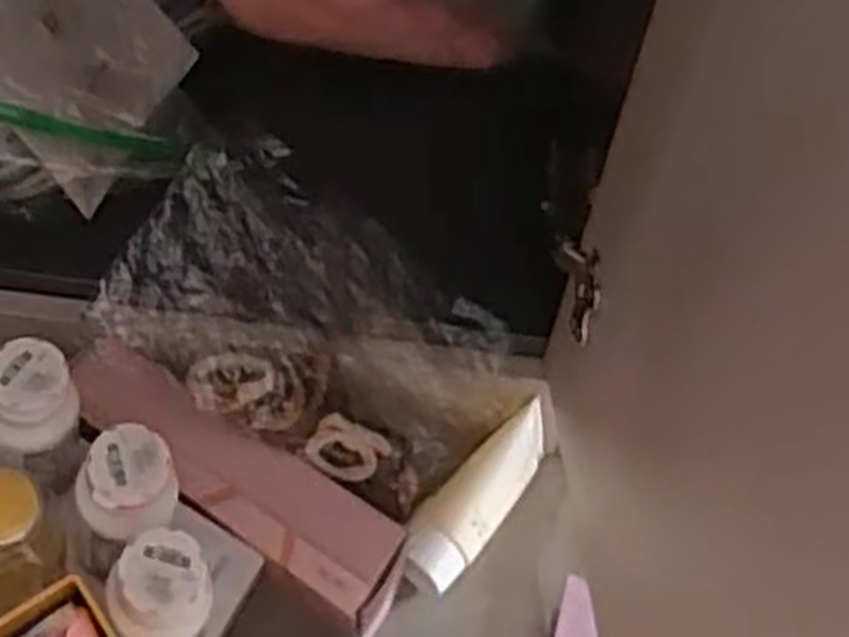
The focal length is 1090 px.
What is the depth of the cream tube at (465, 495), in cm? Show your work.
Opposite edges: (544, 420), (403, 578)
Real size ~ 13.1 cm
Size in pixels = sqrt((544 - 403)**2 + (578 - 420)**2) = 212 px
Depth = focal length * real size / size in pixels = 1090 * 13.1 / 212 = 67.4 cm
